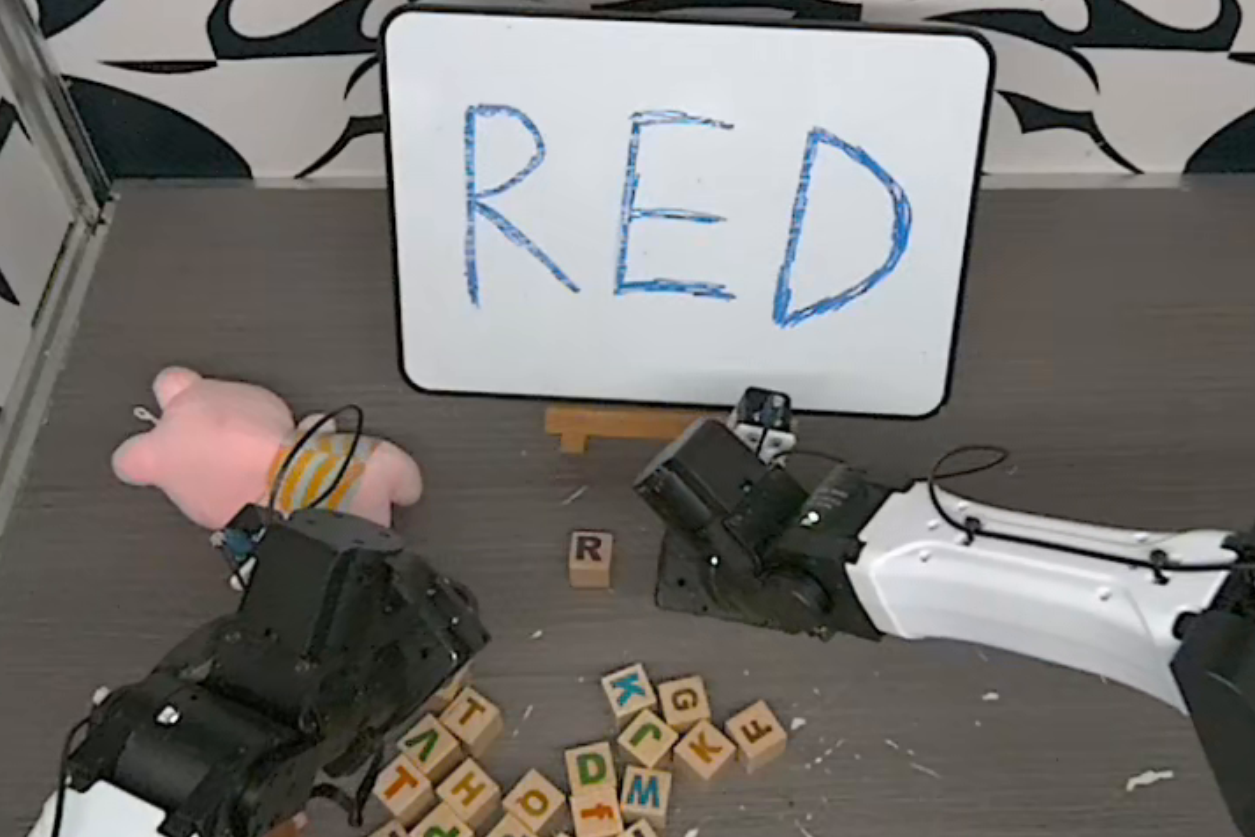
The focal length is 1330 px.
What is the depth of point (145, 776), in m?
0.539
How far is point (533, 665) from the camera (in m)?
0.948
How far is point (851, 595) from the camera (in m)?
0.648
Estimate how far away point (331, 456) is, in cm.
95.6
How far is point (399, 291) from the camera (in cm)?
98.6
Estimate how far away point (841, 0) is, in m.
1.131
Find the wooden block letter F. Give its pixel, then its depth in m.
(756, 730), 0.878 m
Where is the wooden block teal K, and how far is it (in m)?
(628, 688), 0.899 m
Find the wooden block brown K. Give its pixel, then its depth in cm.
(705, 748), 87.2 cm
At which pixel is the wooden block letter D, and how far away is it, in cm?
(593, 771), 86.2 cm
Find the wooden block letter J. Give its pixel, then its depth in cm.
(645, 739), 87.6 cm
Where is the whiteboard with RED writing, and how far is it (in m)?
(589, 208), 0.955 m
